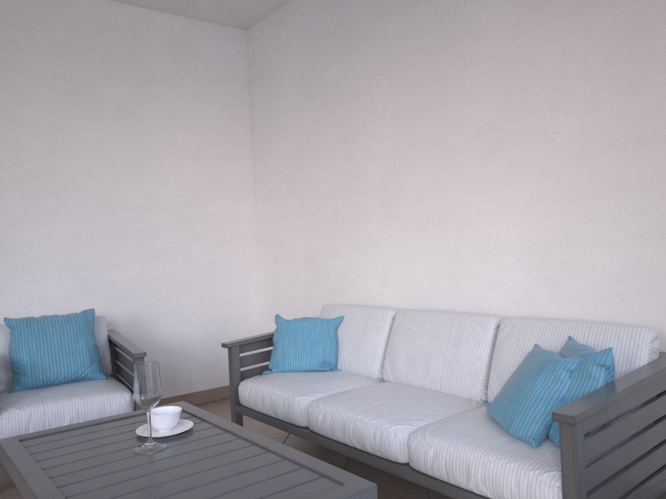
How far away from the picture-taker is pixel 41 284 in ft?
12.0

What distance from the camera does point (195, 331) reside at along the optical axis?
429cm

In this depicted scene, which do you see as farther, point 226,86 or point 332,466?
point 226,86

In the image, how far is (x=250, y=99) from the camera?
4624 mm

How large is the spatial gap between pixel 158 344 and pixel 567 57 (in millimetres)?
3164

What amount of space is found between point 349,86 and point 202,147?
133 centimetres

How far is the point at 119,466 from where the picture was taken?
177cm

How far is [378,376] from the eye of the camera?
309 centimetres

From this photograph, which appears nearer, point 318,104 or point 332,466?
point 332,466

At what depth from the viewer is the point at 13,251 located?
3.57 m

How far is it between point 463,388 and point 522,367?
1.54 feet

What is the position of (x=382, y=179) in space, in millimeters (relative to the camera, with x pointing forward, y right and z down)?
(3444, 293, -421)

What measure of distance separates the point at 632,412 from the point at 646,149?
40.4 inches

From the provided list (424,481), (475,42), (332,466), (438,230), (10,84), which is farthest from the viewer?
(10,84)

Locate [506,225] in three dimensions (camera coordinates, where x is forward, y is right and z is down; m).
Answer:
(2.77, 0.83, -0.12)

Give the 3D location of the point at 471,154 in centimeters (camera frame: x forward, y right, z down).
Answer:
(292, 70, -48)

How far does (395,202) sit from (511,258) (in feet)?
2.75

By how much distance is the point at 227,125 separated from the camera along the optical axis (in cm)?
450

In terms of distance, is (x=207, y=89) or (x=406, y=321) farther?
(x=207, y=89)

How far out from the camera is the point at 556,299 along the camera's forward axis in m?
2.58

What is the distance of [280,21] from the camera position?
4239 millimetres

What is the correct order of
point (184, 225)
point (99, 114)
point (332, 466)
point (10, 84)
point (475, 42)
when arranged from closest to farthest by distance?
point (332, 466) → point (475, 42) → point (10, 84) → point (99, 114) → point (184, 225)

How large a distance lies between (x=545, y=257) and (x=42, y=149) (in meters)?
3.10
